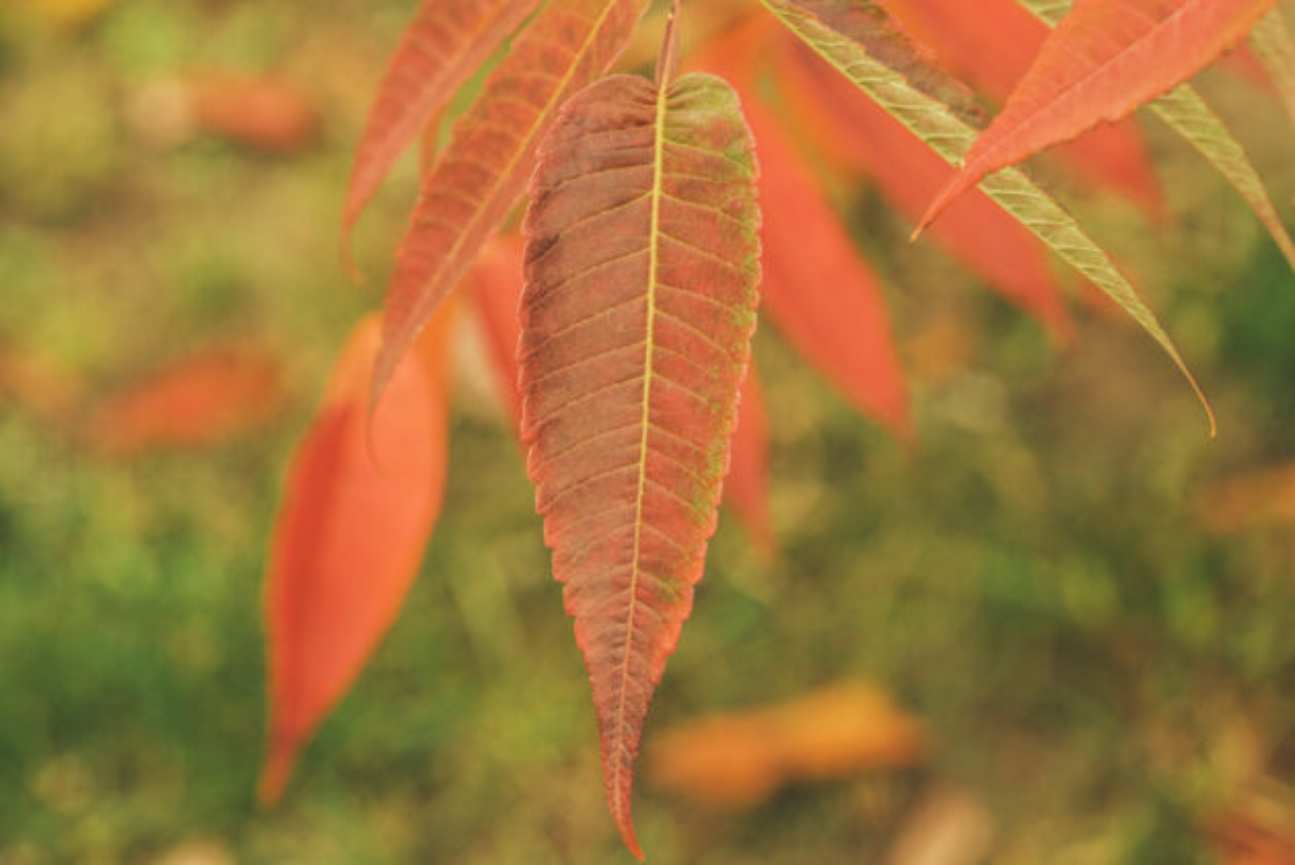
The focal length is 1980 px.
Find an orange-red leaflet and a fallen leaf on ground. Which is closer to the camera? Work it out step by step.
Orange-red leaflet: at (637, 371), depth ≈ 22.7 cm
Fallen leaf on ground: at (785, 746), depth ≈ 56.2 cm
Comparison: 22.7 < 56.2
Answer: orange-red leaflet
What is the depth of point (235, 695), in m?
0.580
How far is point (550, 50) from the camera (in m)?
0.237
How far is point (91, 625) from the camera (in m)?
0.599
